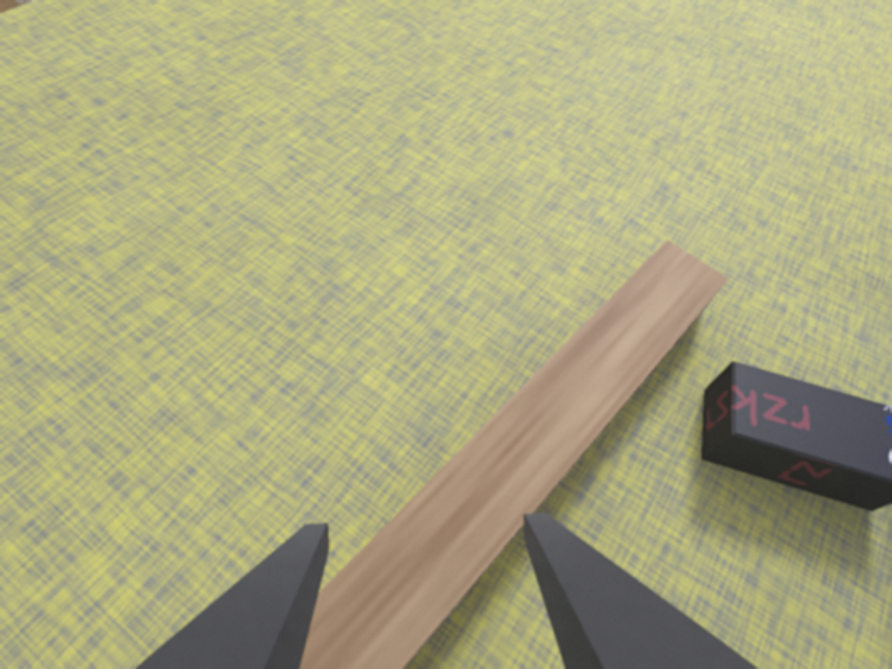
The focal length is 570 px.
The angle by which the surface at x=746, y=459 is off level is 90 deg.
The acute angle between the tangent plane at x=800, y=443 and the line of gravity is 89 deg.
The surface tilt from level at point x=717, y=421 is 90 deg.
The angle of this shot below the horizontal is 56 deg.
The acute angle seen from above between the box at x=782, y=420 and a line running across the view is 16 deg.
